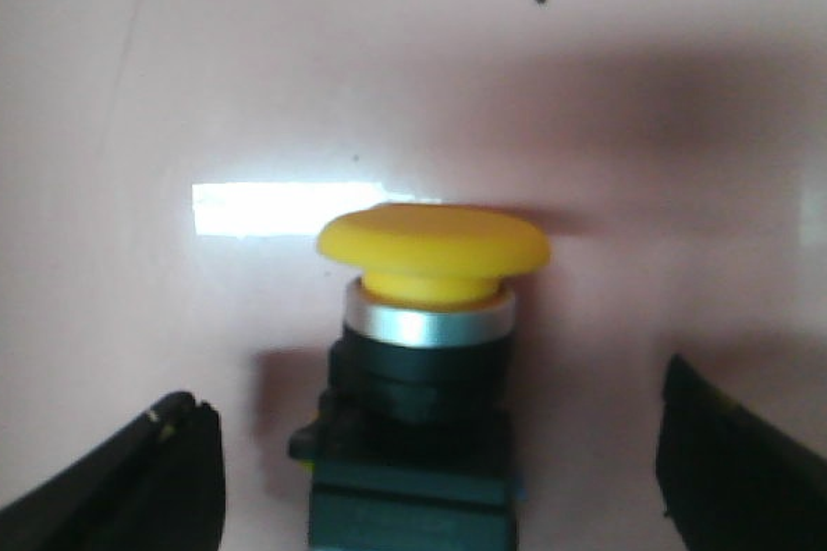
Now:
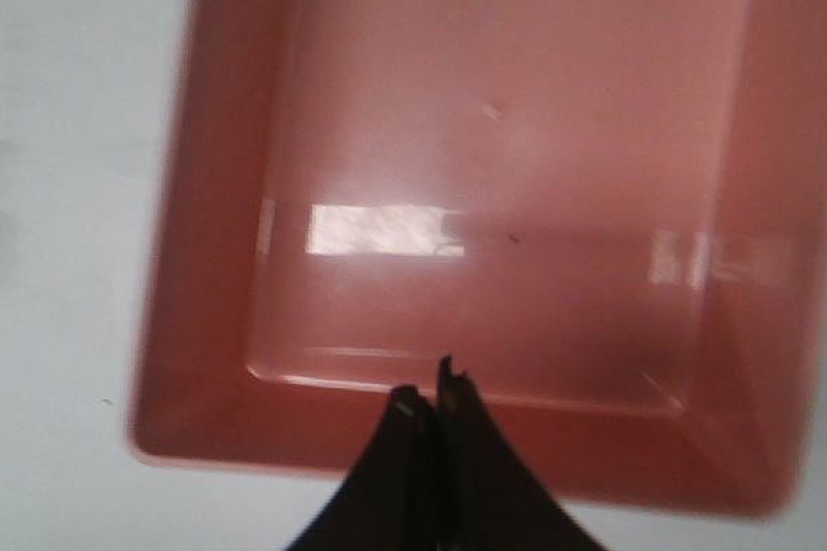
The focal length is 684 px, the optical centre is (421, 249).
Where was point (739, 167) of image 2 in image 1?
out of view
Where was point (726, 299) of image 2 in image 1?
out of view
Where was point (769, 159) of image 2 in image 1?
out of view
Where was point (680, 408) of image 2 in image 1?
out of view
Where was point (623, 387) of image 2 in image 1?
out of view
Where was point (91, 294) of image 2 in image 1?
out of view
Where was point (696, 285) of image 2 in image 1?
out of view
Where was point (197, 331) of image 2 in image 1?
out of view
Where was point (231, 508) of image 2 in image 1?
out of view
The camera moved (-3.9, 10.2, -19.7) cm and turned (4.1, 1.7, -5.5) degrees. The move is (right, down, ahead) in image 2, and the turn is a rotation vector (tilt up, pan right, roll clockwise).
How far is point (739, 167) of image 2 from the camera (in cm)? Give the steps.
Same point in image 1: out of view, so can't triangulate
Depth by eye ~ 31.2 cm
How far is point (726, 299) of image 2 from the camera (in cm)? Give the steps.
Same point in image 1: out of view, so can't triangulate
Depth by eye ~ 30.7 cm
